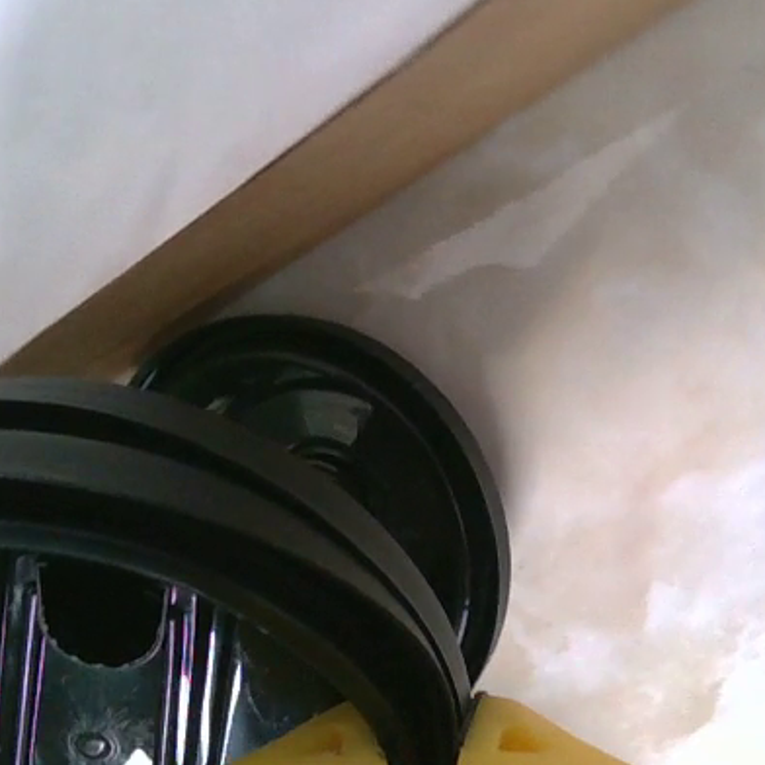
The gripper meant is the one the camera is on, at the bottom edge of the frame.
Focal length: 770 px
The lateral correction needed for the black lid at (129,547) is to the left.
